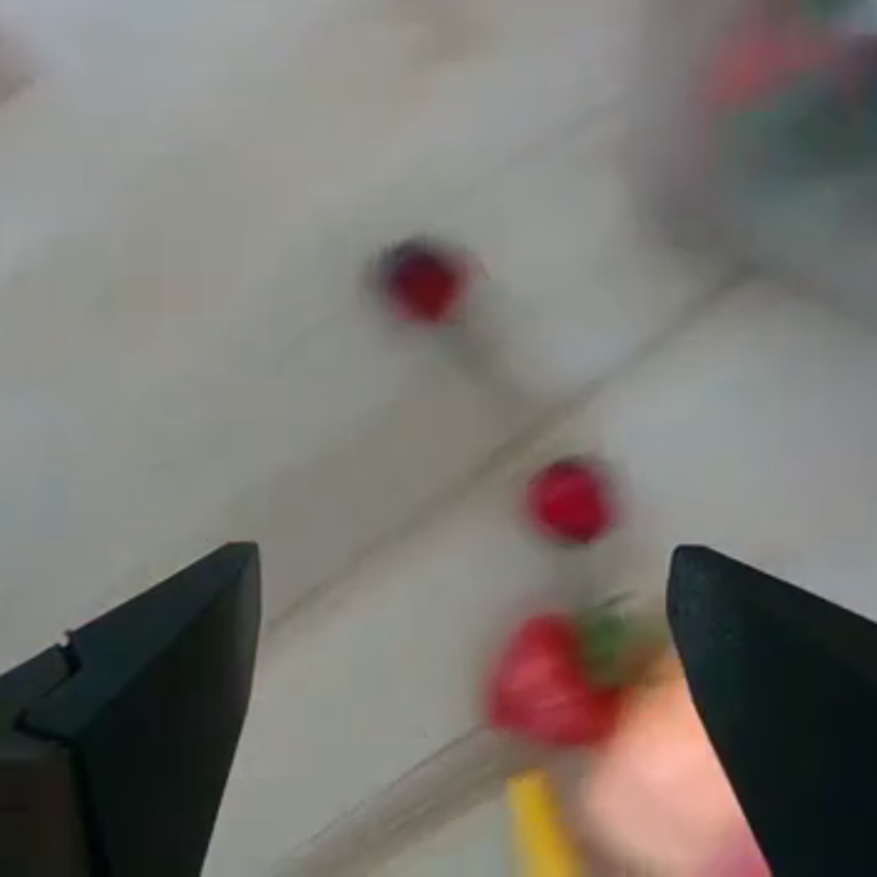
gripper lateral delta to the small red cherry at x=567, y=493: 31 mm right
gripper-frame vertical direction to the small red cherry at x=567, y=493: down
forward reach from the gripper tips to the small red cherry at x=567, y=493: 81 mm
